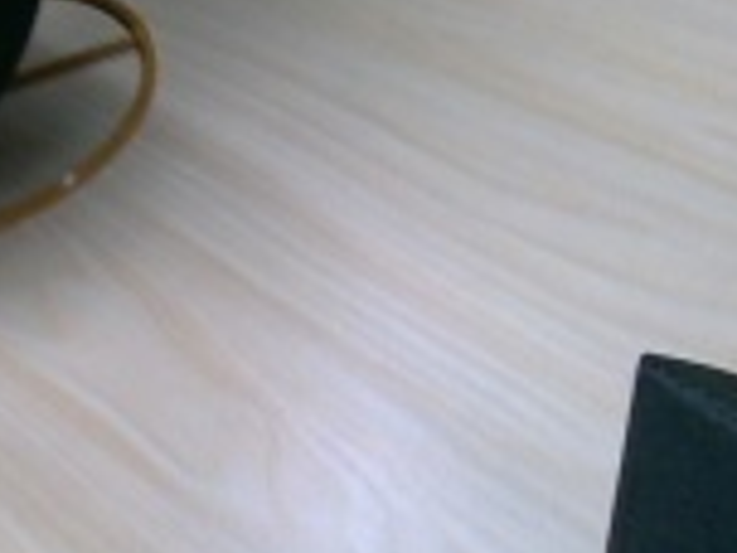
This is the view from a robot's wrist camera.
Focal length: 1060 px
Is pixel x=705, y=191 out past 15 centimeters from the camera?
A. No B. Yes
B
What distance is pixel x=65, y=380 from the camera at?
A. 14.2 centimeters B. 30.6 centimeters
B
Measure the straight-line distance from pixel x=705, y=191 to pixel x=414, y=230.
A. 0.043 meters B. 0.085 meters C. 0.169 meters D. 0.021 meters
B
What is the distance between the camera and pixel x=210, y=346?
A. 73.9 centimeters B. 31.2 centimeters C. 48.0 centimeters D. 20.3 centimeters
B
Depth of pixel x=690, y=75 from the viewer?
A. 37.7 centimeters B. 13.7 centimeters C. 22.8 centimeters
A
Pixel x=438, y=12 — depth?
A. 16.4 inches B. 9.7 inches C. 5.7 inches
A
